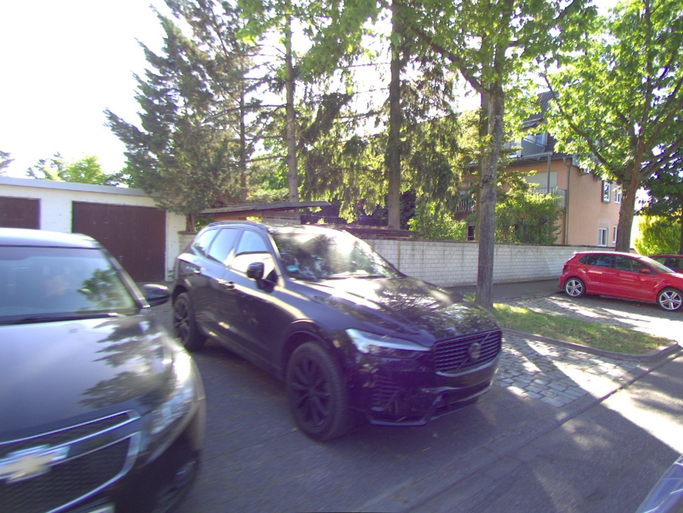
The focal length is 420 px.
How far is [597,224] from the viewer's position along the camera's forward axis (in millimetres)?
27725

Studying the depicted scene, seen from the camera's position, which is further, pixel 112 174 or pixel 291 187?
pixel 112 174

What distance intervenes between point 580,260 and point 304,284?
12.1m

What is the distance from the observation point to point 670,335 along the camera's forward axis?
24.1 ft

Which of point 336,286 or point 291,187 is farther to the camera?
point 291,187

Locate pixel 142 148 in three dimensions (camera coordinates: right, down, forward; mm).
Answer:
(-5202, -2715, 11121)

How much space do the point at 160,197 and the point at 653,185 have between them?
881 inches

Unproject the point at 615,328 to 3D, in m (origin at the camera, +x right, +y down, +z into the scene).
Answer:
(4.97, 1.25, 7.64)

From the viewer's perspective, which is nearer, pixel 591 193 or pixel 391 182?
pixel 391 182

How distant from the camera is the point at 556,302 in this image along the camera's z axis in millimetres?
11125

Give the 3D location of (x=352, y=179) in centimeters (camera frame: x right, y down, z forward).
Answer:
(36, -247, 1411)

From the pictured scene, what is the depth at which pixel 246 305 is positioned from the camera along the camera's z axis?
13.6 ft

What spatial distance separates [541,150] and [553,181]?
2.98m

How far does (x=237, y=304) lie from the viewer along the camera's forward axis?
168 inches

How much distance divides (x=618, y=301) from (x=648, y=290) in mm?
792

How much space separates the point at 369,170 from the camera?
1415 centimetres

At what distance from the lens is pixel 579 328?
733cm

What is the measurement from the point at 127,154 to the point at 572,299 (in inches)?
495

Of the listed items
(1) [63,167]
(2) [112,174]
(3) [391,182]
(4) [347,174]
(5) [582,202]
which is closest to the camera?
(3) [391,182]

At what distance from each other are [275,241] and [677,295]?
1153 centimetres

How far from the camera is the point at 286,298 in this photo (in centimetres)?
367

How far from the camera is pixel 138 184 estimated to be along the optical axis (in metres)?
11.0

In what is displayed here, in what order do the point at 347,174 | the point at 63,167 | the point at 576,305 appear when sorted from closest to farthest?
the point at 576,305 < the point at 347,174 < the point at 63,167
